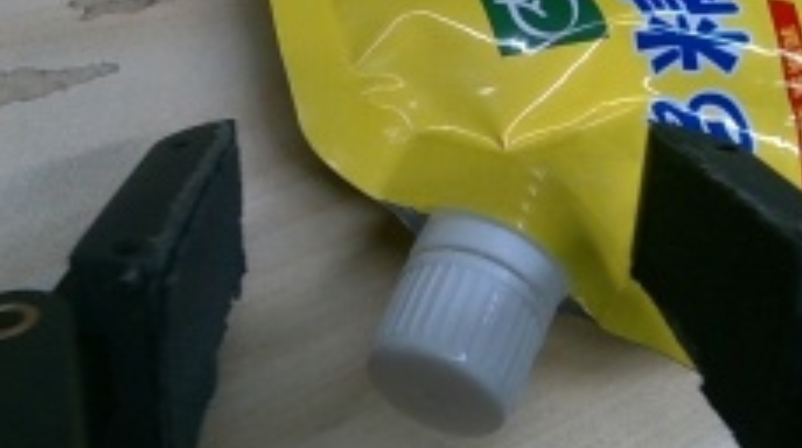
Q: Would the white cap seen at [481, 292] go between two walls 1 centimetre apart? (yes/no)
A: No
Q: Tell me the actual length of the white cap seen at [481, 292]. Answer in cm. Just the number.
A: 2.9
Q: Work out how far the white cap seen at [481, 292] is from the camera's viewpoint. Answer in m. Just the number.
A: 0.101
